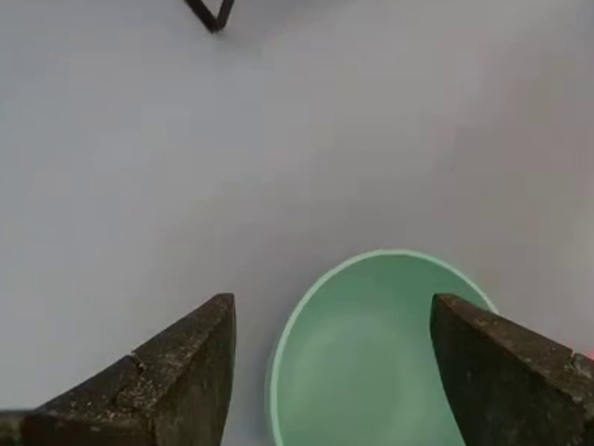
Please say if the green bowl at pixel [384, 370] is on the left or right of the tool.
Easy: right.
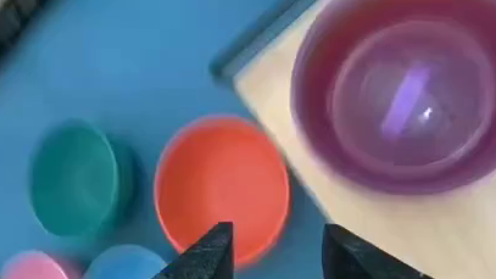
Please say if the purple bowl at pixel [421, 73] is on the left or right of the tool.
Easy: right.
